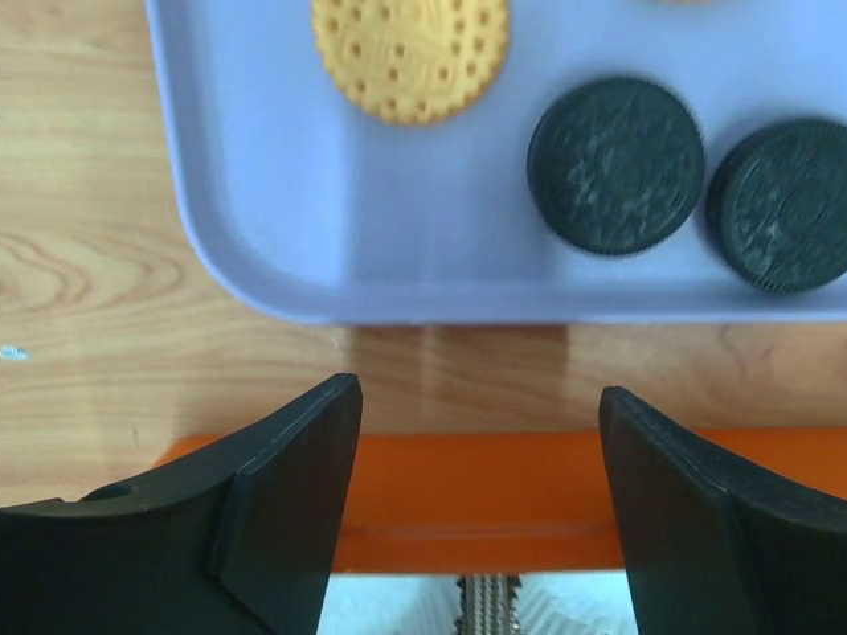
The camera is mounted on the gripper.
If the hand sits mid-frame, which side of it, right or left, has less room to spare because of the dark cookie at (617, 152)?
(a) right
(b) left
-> a
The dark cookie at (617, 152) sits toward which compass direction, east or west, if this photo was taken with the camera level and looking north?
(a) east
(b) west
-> a
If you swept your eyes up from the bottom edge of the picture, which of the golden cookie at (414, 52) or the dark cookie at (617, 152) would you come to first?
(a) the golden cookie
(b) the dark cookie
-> b
